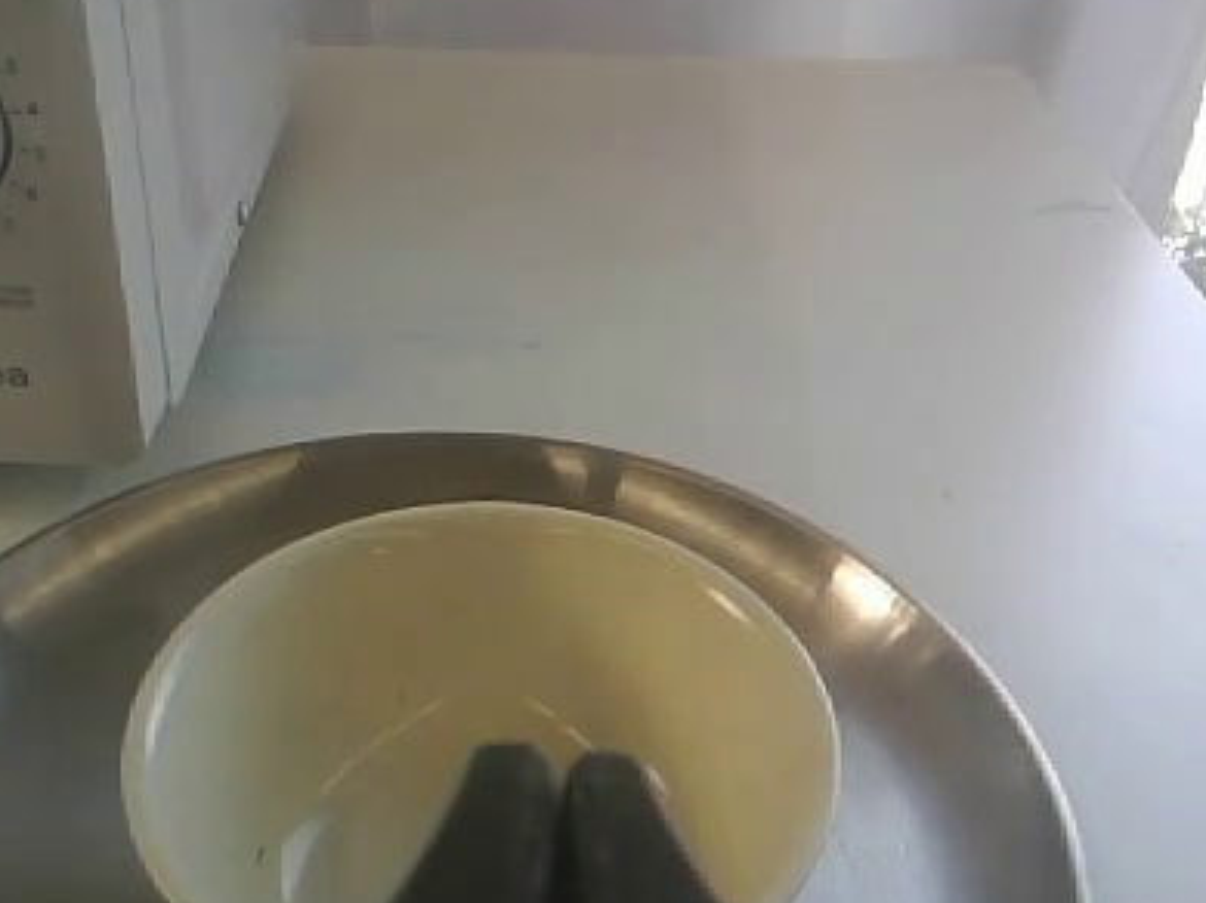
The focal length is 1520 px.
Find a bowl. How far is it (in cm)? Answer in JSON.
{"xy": [313, 709], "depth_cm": 31.6}
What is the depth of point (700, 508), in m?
0.39
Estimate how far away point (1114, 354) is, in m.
0.50
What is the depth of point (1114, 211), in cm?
59.1
